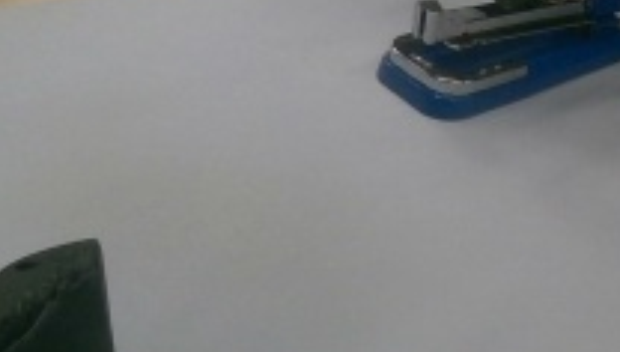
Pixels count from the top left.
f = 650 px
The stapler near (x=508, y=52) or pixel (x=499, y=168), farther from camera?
The stapler near (x=508, y=52) sits farther back.
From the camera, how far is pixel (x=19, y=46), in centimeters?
Estimated at 33.8 cm.
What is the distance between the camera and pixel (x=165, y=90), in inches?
The camera is 11.9 in from pixel (x=165, y=90).
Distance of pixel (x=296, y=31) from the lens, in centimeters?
Roughly 35.6 cm from the viewpoint.
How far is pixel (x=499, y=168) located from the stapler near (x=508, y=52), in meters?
Straight line: 0.073 m.
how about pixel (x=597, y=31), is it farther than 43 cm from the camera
no
